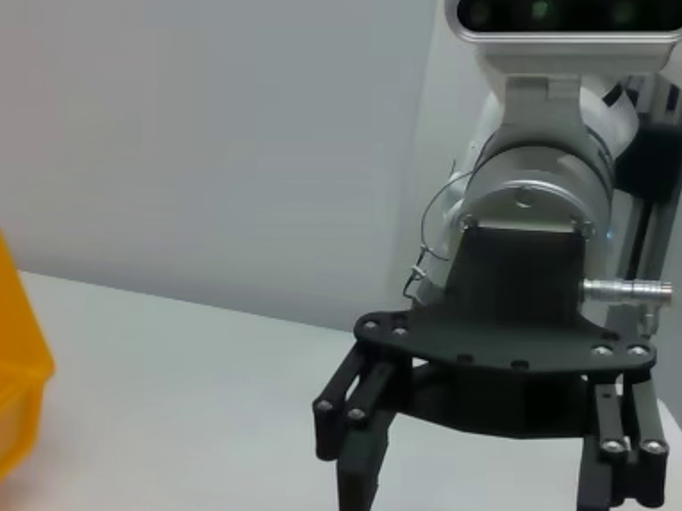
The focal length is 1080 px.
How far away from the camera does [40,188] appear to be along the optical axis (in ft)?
2.747

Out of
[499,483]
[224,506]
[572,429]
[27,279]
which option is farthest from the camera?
[27,279]

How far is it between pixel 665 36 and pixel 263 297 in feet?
1.669

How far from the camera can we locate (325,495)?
54.5cm

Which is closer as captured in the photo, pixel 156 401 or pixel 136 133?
pixel 156 401

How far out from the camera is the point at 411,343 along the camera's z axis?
1.293ft

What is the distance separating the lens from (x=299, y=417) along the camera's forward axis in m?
0.637

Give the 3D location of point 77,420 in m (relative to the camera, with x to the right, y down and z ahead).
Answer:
(-0.142, 0.089, 0.580)

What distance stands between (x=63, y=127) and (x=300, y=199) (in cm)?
19.3

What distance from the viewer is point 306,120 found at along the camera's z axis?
0.827 m

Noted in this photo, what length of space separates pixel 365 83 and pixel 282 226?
0.127 m

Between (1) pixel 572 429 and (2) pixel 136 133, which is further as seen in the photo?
(2) pixel 136 133

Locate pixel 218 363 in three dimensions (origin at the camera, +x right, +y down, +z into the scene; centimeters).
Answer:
(-7.9, 7.0, 70.1)

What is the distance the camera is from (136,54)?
2.672 feet

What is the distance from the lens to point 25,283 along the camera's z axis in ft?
2.647

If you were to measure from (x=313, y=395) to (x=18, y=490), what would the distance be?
0.225 metres

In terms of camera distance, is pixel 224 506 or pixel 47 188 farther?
pixel 47 188

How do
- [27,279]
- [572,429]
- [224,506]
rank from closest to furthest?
[572,429], [224,506], [27,279]

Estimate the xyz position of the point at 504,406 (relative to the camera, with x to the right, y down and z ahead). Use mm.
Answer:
(56, 52, 385)

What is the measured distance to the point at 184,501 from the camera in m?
0.513

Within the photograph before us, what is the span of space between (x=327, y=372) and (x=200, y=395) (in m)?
0.106

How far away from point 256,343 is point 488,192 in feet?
1.120

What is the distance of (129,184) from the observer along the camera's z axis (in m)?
0.837
